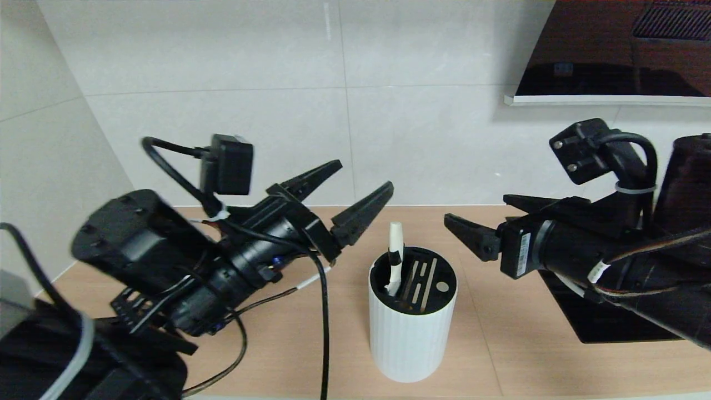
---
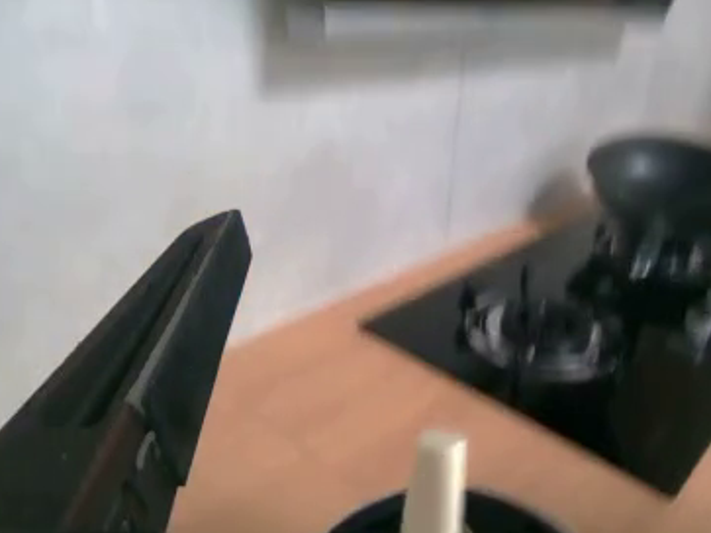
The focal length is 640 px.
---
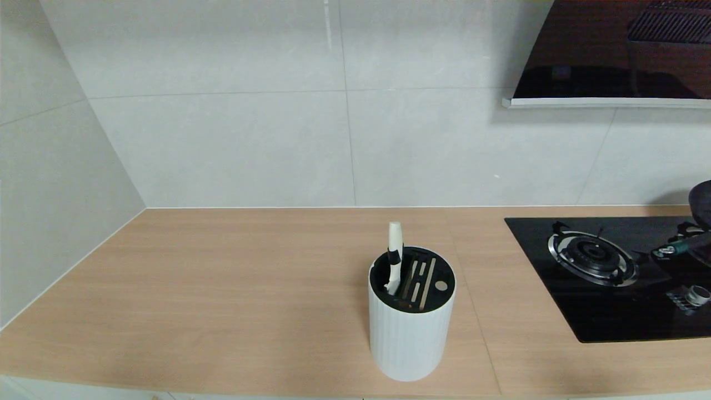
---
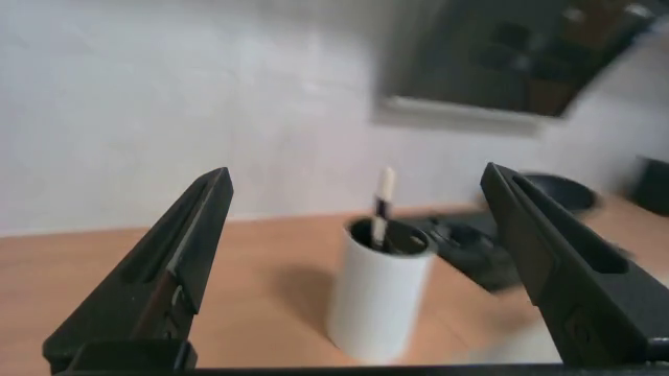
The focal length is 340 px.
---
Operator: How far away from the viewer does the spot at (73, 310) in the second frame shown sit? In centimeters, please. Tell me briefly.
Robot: 61.9 cm from the camera.
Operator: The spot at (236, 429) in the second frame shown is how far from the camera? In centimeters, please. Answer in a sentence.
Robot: I'd estimate 63.9 cm.
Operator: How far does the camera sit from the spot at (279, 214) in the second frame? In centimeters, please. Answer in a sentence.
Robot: That's 75.5 cm.
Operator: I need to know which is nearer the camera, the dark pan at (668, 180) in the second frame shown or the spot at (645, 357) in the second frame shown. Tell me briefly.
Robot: The spot at (645, 357) in the second frame shown.
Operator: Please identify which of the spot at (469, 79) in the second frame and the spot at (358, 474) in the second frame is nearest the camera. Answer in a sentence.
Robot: I'd say the spot at (358, 474) in the second frame.
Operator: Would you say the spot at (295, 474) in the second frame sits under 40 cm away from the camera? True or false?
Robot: false
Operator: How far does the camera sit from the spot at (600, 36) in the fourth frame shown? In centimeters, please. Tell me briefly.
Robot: Depth: 105.0 cm.
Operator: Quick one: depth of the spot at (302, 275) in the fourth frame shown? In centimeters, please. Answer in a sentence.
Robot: It's about 70.8 cm away.
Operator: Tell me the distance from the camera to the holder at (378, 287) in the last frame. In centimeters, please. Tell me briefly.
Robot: 48.3 cm or so.
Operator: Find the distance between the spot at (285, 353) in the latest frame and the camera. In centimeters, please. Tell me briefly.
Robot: 50.8 cm from the camera.
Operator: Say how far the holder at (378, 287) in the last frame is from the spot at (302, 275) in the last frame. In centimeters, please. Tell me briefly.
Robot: Looks like 26.2 cm.
